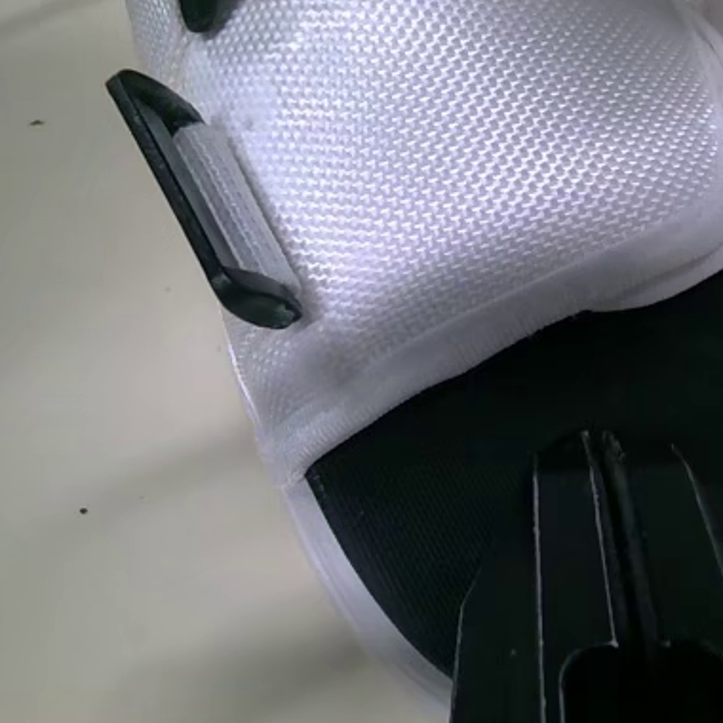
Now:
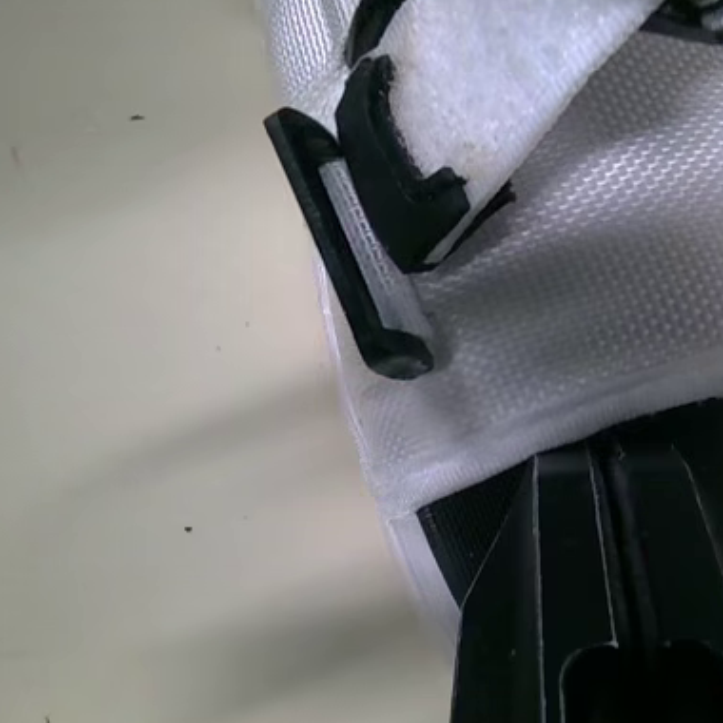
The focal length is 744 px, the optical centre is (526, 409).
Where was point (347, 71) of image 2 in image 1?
[191, 36]
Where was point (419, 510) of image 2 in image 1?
[308, 472]
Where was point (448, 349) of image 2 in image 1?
[318, 298]
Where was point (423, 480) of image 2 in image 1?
[310, 434]
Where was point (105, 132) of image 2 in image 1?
out of view
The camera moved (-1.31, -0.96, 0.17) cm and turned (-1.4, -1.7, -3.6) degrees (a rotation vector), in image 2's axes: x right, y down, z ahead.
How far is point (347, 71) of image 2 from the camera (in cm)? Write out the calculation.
Match in image 1: (191, 36)
Lens distortion: small
With the camera's turn undone = (191, 36) rotated by (1.4, 1.7, 3.6) degrees = (238, -2)
Parallax in x = 238 - 347 = -109 px
Pixels from centre = 238 - 526 = -288 px
Depth = (focal length * move right - pixels from centre * move ahead) / parallax = (744 * (-1.31) - (-288) * 0.17) / (-109) = (-974.64 - (-48.96)) / (-109) = -925.68 / (-109) = 8.5 cm
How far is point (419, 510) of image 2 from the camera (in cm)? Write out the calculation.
Match in image 1: (308, 472)
Lens distortion: small
With the camera's turn undone = (308, 472) rotated by (1.4, 1.7, 3.6) degrees = (329, 440)
Parallax in x = 329 - 419 = -90 px
Pixels from centre = 329 - 526 = -197 px
Depth = (focal length * move right - pixels from centre * move ahead) / parallax = (744 * (-1.31) - (-197) * 0.17) / (-90) = (-974.64 - (-33.49)) / (-90) = -941.15 / (-90) = 10.5 cm
